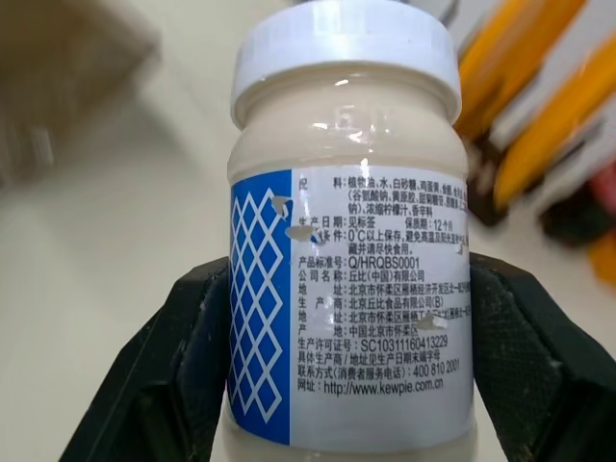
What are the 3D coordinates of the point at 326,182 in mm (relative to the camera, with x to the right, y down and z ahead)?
(4, -9, 68)

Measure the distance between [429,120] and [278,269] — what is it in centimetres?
4.2

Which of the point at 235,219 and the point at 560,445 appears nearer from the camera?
the point at 560,445

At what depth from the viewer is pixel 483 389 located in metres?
0.078

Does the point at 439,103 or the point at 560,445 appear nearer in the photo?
the point at 560,445

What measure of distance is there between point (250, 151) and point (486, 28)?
0.344m

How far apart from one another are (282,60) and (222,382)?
6.8 cm

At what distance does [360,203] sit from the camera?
0.067 metres

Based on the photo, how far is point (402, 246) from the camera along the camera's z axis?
68mm

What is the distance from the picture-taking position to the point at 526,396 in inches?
2.50

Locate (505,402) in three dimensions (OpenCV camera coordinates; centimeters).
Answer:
(3.8, 3.2, 6.9)

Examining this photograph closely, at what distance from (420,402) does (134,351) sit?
0.051 meters

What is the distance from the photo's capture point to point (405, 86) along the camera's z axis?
0.075 m

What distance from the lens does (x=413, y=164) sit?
0.231 ft

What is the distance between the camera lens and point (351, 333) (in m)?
0.066

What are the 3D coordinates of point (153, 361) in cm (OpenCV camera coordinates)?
(-2.4, 2.1, 6.0)

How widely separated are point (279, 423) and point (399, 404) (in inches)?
0.86

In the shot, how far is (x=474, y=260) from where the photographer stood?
8.6 cm

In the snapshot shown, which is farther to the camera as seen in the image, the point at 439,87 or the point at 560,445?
the point at 439,87

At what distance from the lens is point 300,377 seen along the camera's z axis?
0.219 ft
